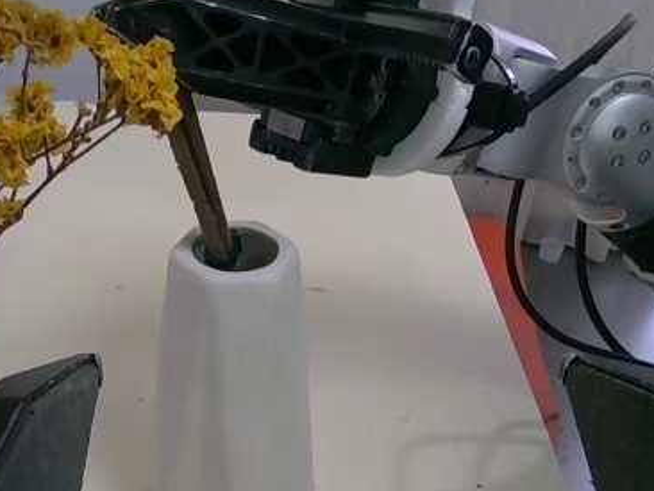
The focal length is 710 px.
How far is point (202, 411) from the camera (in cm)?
25.8
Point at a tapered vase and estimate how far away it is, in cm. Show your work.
Location: (233, 413)
Opposite edges: (154, 397), (307, 403)
Size in pixels = √((307 - 154)² + (403 - 397)²) = 153 px
Real size ≈ 5.9 cm
Depth = focal length · real size / size in pixels = 710 · 5.9 / 153 = 27.4 cm
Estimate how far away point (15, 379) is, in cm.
9.2
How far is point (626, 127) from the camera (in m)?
0.267
